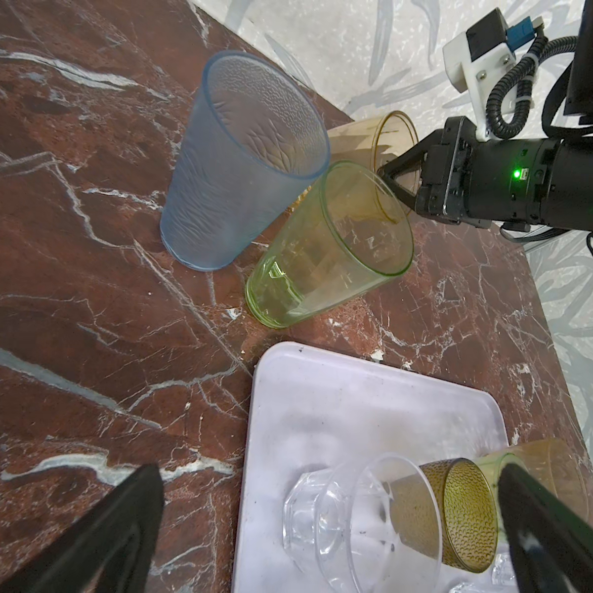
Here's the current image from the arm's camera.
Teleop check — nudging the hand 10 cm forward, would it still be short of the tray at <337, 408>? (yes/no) yes
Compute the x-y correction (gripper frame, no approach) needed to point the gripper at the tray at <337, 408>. right by 0.4 cm, then down by 14.7 cm
